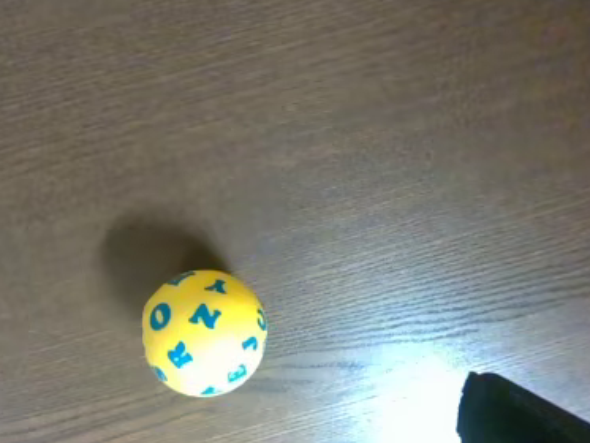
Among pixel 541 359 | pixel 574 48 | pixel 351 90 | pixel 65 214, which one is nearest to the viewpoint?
pixel 65 214

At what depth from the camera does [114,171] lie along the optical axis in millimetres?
283

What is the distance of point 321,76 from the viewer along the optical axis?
0.983ft

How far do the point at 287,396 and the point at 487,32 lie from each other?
0.821ft

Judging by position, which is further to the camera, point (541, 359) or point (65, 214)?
point (541, 359)

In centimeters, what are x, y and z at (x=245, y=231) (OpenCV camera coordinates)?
(-3.0, 0.6, 30.3)

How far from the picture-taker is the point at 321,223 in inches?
12.29

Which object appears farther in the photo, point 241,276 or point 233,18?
point 241,276

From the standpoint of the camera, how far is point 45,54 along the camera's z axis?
0.871 ft

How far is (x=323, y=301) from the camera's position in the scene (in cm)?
32.0

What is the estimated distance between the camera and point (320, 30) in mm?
296

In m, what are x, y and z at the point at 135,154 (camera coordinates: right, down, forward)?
(-0.091, -0.038, 0.284)

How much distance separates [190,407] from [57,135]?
0.595 ft

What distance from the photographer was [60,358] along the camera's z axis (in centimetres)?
29.2

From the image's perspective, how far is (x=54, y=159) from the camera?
275mm

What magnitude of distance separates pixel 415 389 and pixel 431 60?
0.204 m

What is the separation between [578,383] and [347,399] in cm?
15.5

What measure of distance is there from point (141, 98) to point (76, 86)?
3.7 centimetres

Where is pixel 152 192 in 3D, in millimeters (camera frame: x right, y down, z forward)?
(-82, -17, 289)

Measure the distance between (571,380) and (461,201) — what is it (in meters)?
0.144

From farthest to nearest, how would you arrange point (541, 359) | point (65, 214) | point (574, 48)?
point (541, 359), point (574, 48), point (65, 214)

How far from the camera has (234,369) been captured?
250 millimetres

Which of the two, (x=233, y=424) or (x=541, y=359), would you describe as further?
(x=541, y=359)
